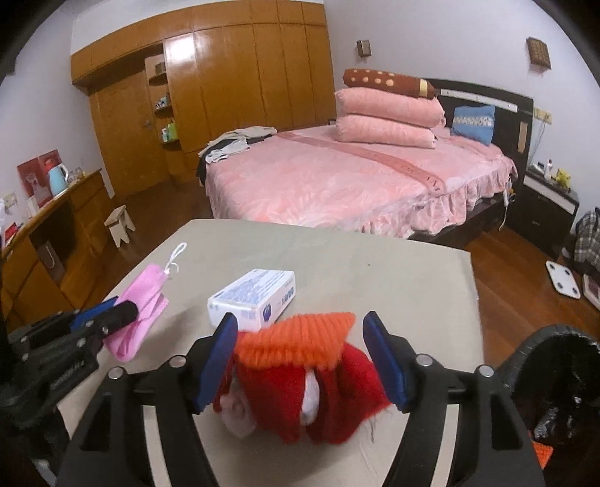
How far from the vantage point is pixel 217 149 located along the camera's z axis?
4.441 feet

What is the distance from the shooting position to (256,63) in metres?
2.186

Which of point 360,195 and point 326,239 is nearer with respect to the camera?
point 326,239

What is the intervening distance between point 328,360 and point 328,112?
3.695 m

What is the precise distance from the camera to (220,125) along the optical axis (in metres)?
2.491

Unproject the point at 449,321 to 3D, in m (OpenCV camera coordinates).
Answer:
(0.176, 0.078, 0.222)

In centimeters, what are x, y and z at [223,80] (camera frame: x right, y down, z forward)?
(-96.2, -220.7, 215.8)

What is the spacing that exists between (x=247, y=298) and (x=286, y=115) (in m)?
3.297

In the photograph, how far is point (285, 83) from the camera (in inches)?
99.05

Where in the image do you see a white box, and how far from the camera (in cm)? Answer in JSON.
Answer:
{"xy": [253, 296], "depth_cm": 21.0}

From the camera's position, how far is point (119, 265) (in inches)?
52.47

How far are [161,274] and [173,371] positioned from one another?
0.128 meters

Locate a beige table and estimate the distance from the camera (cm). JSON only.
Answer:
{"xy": [375, 270], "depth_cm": 30.8}

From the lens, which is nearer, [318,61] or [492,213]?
[492,213]

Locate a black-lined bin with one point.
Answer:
(559,382)

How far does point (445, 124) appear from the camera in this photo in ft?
4.987

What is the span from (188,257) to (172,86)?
2893mm

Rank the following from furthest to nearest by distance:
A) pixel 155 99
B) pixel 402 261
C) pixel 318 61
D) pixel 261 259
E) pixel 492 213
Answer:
pixel 318 61 > pixel 155 99 > pixel 492 213 > pixel 261 259 > pixel 402 261

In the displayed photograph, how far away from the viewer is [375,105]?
1.015 meters

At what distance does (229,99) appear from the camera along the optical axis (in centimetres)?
234.3
